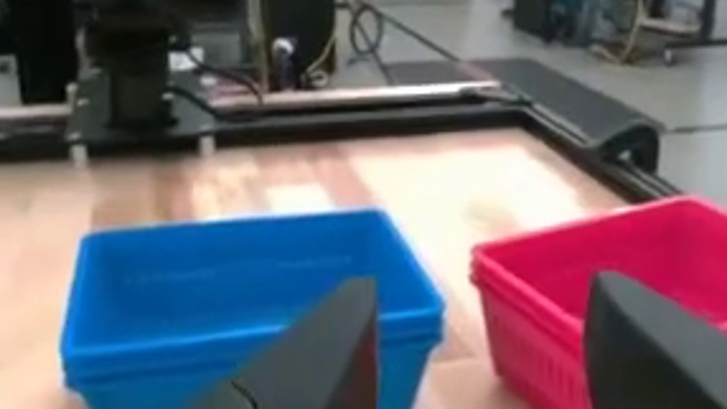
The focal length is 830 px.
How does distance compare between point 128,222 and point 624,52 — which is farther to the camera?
point 624,52

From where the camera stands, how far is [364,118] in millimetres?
776

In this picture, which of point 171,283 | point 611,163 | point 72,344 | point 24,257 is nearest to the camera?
point 72,344

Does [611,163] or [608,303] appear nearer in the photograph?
[608,303]

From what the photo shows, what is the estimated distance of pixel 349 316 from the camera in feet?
0.30

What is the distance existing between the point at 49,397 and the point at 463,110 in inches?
19.83

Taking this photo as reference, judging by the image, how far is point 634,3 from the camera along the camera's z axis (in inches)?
140.68

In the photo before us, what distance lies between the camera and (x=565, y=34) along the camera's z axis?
3.63 meters

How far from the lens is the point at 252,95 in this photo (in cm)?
82.9

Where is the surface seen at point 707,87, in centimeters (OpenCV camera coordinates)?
(145.2, -49.2, 339.3)

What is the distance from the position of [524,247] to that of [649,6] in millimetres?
3547

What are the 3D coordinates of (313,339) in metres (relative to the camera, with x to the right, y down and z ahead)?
(-0.005, 0.014, 0.085)

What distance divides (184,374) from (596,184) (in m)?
0.44

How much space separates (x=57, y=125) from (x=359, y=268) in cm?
39.4

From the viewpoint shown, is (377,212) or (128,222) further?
(128,222)

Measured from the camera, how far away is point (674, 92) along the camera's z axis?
3.31 metres

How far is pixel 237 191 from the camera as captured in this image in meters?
0.64

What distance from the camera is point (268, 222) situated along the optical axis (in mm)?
435

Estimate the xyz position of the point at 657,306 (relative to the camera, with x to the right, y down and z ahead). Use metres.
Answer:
(0.033, 0.011, 0.093)

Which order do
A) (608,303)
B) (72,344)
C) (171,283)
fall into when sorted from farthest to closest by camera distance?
(171,283), (72,344), (608,303)

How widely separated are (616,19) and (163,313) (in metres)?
3.56

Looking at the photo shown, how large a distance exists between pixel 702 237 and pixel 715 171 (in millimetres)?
2394

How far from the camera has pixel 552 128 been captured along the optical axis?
74.9cm
